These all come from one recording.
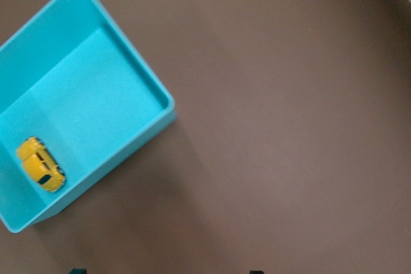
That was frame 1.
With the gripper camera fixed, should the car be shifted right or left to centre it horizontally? right
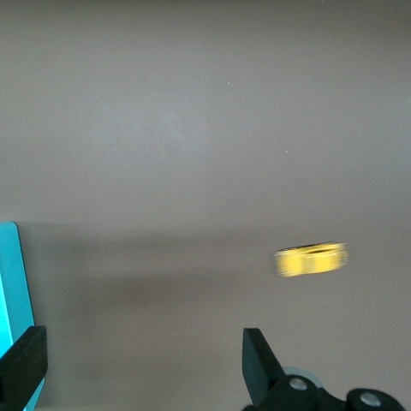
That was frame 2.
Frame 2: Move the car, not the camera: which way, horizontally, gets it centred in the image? left
